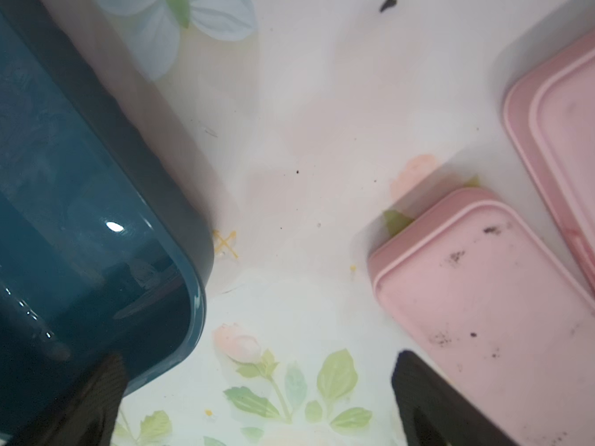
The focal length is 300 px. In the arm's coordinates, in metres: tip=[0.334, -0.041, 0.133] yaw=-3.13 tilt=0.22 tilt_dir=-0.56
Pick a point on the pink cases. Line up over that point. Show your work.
Pink cases: pixel (506, 315)
Spot straight below the gripper: (291, 204)
Gap right in the picture ≈ 0.130 m
Gap up in the picture ≈ -0.044 m
Picture right, in the arm's axes = (cos(yaw), sin(yaw)) = (cos(-3.13), sin(-3.13)) = (-1.000, -0.012)
Picture up, in the arm's axes = (-sin(yaw), cos(yaw)) = (0.012, -1.000)
Move = gap right × picture right + gap up × picture up = 0.130 × (-1.000, -0.012) + (-0.044) × (0.012, -1.000) = (-0.131, 0.042) m
New position = tip + move = (0.334, -0.041) + (-0.131, 0.042) = (0.203, 0.001) m
Length of the move = √((-0.131)² + 0.042²) = 0.138 m
Lined up already (within 0.02 m)? 0.138 ≥ 0.02, so no
